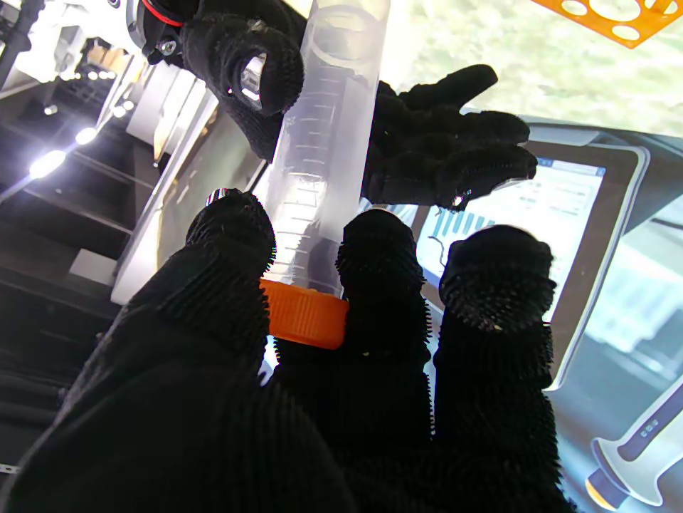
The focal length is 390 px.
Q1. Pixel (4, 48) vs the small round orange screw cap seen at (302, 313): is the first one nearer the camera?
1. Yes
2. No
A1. 2

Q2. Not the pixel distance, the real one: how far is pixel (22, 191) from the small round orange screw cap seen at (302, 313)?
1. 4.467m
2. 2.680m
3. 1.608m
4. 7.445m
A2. 1

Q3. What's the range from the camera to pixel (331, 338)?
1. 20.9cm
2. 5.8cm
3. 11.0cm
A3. 3

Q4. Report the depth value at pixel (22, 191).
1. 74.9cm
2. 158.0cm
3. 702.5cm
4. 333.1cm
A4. 4

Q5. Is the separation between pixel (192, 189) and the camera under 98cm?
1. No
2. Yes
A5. 1

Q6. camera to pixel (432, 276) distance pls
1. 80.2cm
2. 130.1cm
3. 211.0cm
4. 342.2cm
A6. 1

